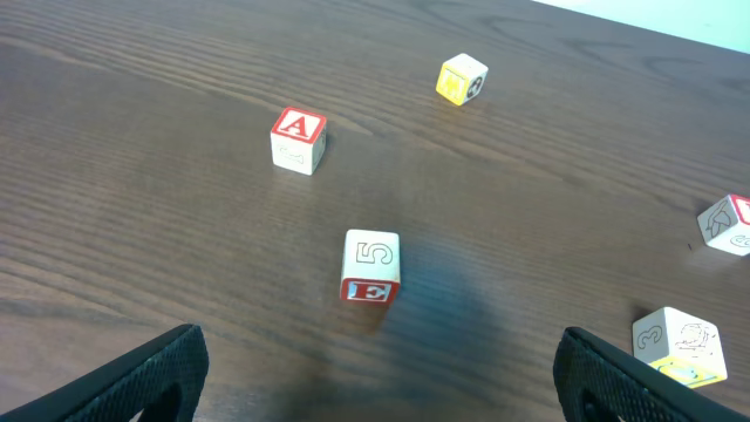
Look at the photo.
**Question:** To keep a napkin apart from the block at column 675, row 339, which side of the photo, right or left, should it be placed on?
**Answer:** left

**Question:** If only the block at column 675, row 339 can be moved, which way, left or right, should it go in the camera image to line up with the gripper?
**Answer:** left

